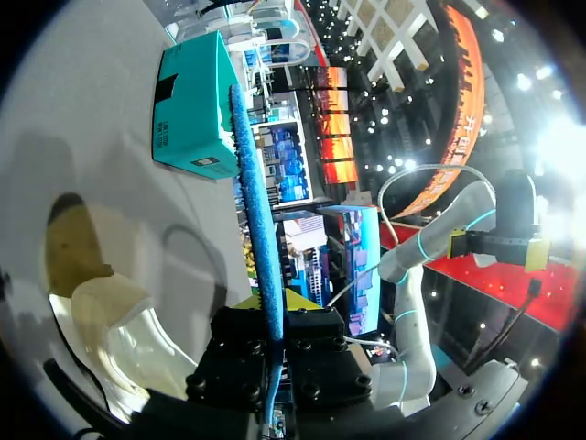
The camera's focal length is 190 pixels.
How much farther from the camera is the surface at (280, 116) than the surface at (240, 266), in millimetres? Answer in JSON.
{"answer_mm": 5059}
How much farther from the camera is the surface at (205, 155) than the surface at (168, 339), in millimetres? Answer in JSON.
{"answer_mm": 201}
How much farther from the camera is the surface at (344, 175) than the surface at (146, 201), in millimetres? Answer in JSON.
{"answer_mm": 6093}
Checking: how far is the surface at (449, 263) from my camera right now, in millimetres? Answer in JSON.
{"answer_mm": 2809}
